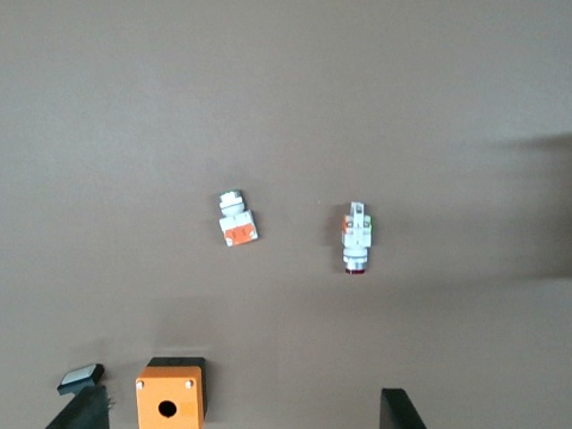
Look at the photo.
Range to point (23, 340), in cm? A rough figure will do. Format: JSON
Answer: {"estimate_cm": 58}
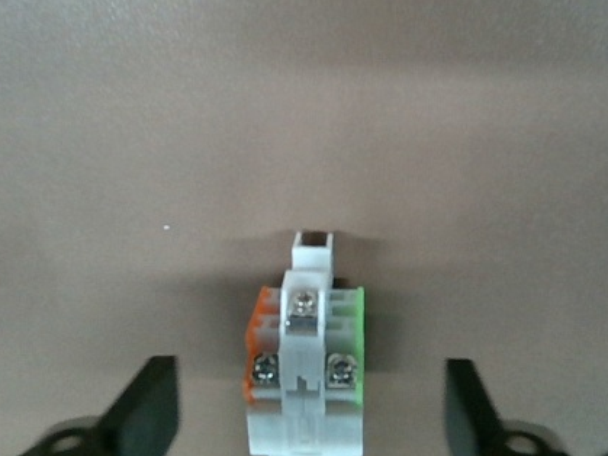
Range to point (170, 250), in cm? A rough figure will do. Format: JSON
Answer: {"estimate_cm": 17}
